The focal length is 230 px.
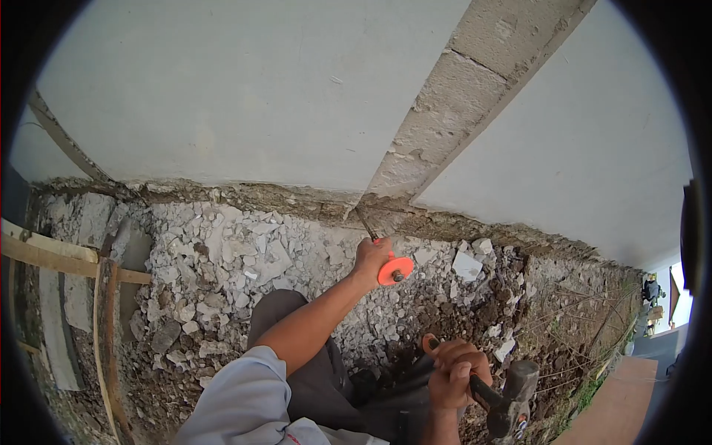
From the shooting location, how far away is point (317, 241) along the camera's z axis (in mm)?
671

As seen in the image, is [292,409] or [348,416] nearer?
[292,409]

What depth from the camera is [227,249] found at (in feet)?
1.71

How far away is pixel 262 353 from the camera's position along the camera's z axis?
0.30m

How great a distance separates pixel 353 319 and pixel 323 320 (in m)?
0.33

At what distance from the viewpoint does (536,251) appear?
75.6cm

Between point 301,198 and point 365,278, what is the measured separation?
0.732ft

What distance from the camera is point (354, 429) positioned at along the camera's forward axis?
31.7cm

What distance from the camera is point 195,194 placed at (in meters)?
0.49

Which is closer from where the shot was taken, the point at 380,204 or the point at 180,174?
the point at 180,174

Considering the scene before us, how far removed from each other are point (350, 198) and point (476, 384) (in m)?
0.40

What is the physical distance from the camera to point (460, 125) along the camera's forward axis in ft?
0.88

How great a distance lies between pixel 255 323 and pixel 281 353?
12.3cm

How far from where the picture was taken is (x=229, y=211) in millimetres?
554

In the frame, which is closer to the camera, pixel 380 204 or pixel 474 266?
pixel 380 204

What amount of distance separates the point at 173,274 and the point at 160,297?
0.09m

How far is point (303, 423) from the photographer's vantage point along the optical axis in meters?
0.22

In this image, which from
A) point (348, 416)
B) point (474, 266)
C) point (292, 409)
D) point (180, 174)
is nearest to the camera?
point (292, 409)

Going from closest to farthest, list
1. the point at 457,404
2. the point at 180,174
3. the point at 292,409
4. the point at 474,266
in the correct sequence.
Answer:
the point at 457,404, the point at 292,409, the point at 180,174, the point at 474,266

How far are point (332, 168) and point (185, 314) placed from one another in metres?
0.52

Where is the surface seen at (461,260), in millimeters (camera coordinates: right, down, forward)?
(382, 84, 719)

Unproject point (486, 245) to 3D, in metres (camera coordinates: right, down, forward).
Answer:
(0.462, 0.032, 0.674)

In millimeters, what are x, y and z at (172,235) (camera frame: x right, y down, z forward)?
(-513, -1, 514)
